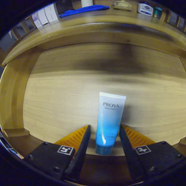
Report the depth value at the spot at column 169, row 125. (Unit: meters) Depth: 0.113 meters.
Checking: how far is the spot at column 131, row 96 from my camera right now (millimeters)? Approximately 148 millimeters.
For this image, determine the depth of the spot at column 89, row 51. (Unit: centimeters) It's about 19.0 centimeters away.
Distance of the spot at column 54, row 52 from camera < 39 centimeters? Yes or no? yes
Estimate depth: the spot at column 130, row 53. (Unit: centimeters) Approximately 17.0 centimeters.
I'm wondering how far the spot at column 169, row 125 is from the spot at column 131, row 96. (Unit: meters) I get 0.130 meters.
